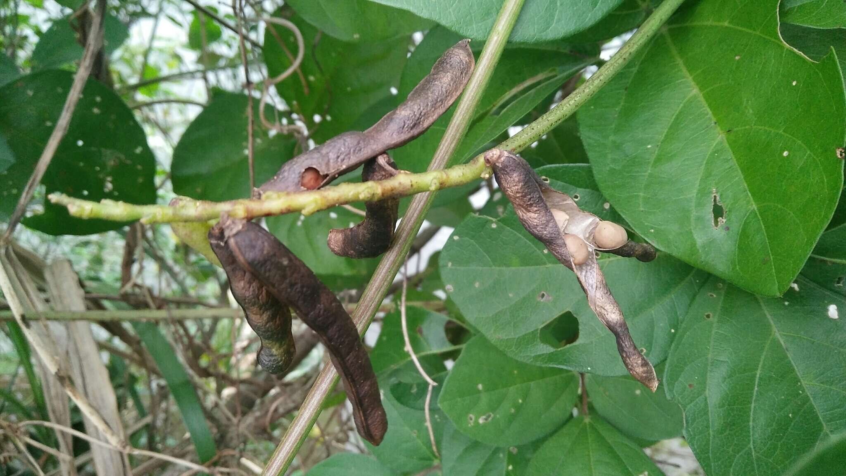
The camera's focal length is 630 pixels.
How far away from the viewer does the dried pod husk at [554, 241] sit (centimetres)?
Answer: 17.8 centimetres.
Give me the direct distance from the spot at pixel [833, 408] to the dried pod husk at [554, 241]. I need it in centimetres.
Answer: 14.9 centimetres.
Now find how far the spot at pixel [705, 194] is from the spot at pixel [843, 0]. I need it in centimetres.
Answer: 8.2 centimetres.
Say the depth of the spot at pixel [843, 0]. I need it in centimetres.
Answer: 22.5 centimetres.
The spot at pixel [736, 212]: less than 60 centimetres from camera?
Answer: Yes.
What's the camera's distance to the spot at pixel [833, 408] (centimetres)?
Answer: 24.0 centimetres.
